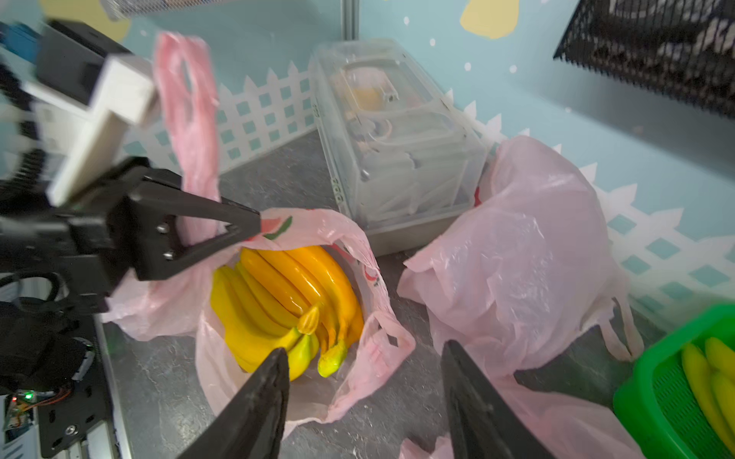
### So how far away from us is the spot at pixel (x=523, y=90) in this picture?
about 0.483 m

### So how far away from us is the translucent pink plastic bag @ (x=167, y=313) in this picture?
about 0.213 m

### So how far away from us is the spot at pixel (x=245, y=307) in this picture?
about 0.368 m

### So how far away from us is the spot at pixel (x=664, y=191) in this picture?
about 0.399 m

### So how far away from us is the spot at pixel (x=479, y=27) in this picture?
about 0.493 m

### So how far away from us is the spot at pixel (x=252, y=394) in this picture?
about 0.072 m

